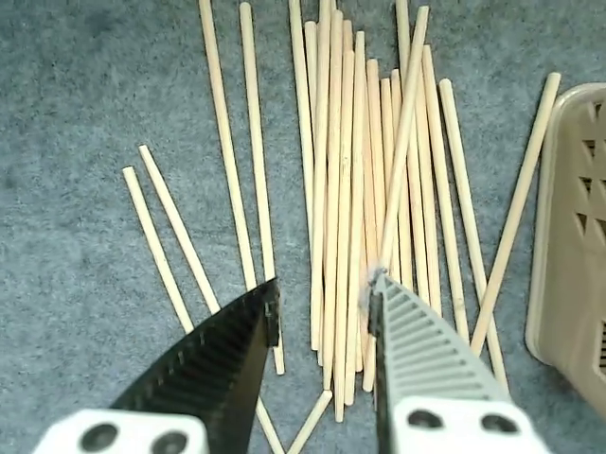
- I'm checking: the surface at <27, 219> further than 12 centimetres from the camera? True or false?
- true
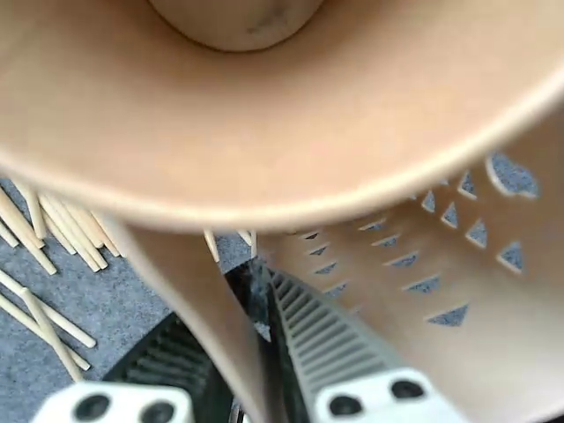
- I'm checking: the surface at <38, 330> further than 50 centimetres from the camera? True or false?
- false
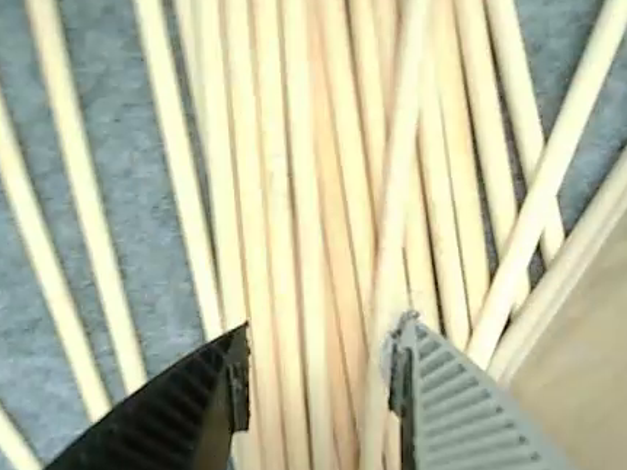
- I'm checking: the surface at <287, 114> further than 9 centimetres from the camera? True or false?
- true
